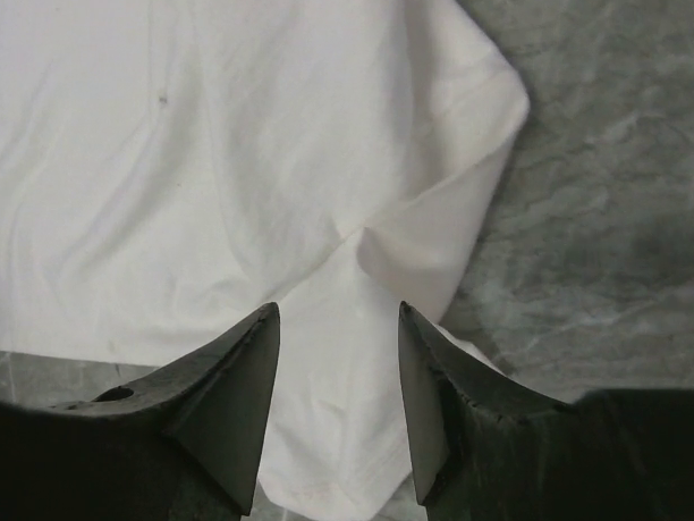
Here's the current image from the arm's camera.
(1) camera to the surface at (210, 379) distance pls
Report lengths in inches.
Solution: About 3.4 in from the camera.
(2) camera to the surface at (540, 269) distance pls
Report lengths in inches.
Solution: About 7.2 in from the camera.
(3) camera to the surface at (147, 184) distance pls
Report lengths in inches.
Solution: About 10.0 in from the camera.
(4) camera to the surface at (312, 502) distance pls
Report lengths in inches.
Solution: About 10.4 in from the camera.
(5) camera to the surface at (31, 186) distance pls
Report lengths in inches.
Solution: About 11.6 in from the camera.
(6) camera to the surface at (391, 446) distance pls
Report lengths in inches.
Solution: About 8.2 in from the camera.
